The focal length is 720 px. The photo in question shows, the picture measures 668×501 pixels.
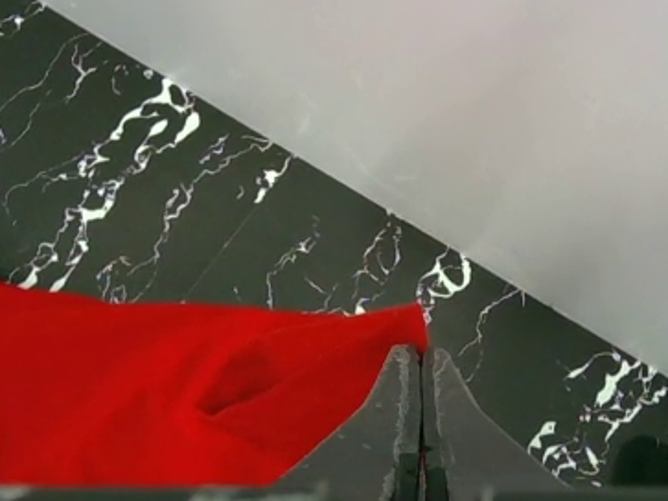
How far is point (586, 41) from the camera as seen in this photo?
290 mm

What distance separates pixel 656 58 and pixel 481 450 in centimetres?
24.1

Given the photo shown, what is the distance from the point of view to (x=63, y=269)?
0.442m

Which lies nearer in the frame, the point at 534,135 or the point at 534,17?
the point at 534,17

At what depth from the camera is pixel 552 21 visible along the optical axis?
292 millimetres

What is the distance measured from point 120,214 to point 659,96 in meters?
0.318

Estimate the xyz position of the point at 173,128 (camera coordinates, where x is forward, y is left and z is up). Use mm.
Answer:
(489, 103, 79)

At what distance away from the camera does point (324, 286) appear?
0.458 metres

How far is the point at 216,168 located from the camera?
0.482 m

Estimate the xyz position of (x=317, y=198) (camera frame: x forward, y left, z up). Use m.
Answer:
(0.482, 0.010, 0.034)

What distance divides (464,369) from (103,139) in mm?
271

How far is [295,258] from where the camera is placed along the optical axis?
46.3cm

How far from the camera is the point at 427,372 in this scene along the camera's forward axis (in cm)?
12.7

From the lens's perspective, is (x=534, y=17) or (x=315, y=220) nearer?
(x=534, y=17)

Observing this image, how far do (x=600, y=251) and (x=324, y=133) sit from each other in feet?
0.599

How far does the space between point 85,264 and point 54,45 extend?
159 mm

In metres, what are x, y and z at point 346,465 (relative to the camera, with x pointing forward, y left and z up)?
(0.087, -0.002, -0.026)

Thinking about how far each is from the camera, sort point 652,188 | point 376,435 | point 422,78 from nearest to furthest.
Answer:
point 376,435 → point 652,188 → point 422,78

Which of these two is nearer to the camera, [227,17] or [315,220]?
[227,17]

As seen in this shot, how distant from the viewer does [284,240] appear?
1.532 feet

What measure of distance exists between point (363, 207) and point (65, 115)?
0.647 ft

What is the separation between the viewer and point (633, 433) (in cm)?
44.2

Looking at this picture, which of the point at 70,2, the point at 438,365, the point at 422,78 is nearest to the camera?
the point at 438,365
